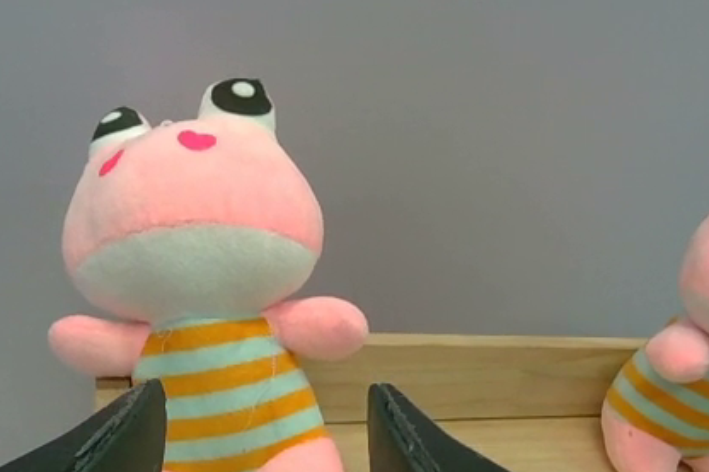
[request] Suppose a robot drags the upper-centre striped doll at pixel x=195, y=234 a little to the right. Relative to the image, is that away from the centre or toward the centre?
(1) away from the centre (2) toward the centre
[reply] 2
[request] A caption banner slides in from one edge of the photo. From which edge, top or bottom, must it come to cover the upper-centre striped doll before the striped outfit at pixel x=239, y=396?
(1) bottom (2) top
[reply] 2
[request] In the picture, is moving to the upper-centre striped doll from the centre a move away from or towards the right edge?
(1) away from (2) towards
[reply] 1
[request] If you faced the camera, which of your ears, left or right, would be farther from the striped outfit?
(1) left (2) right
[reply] 1
